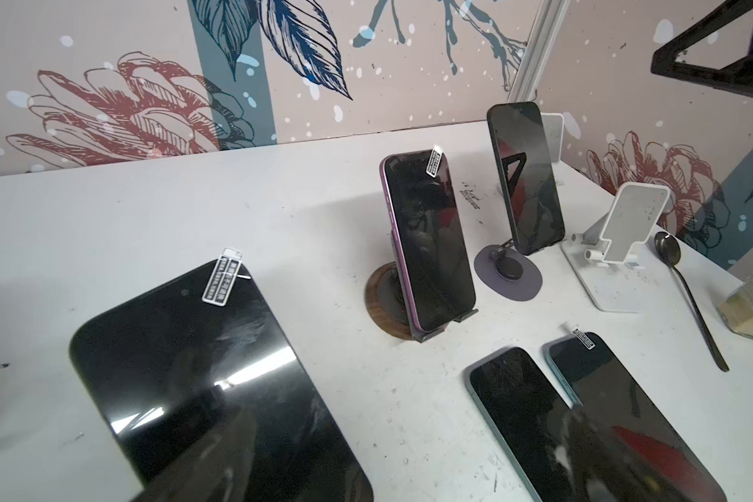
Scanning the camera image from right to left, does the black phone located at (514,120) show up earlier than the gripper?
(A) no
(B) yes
B
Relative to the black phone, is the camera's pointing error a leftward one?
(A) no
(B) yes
B
